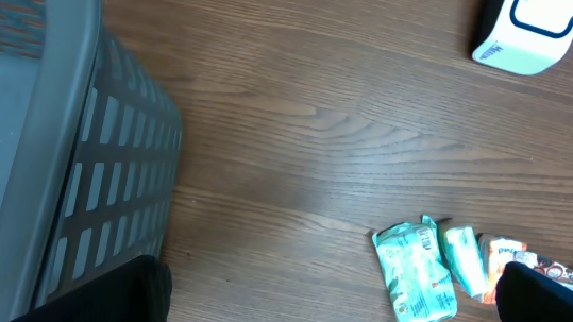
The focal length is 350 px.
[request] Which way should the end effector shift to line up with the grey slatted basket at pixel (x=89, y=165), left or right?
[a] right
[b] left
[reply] b
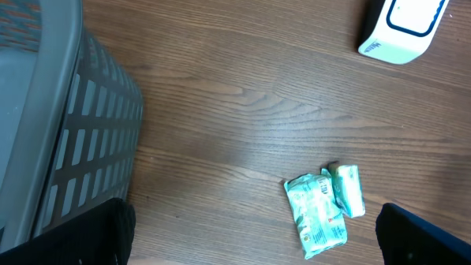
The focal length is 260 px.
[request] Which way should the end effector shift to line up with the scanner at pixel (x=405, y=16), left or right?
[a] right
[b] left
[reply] a
